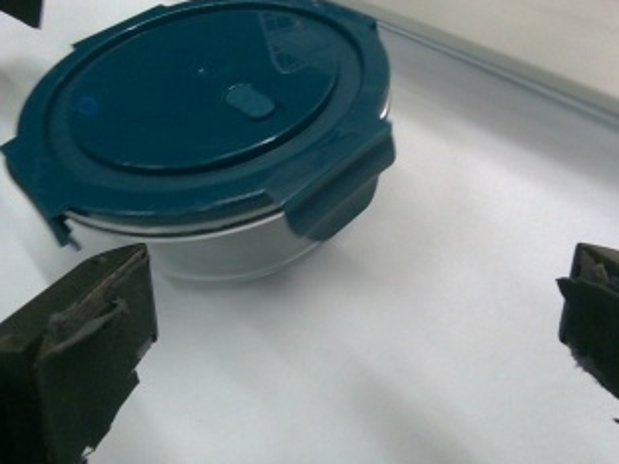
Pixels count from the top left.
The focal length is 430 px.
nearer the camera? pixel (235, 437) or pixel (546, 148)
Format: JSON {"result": "pixel (235, 437)"}
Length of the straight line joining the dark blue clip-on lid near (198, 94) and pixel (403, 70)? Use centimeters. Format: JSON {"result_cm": 16.6}
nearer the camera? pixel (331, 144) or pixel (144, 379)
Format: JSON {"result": "pixel (331, 144)"}
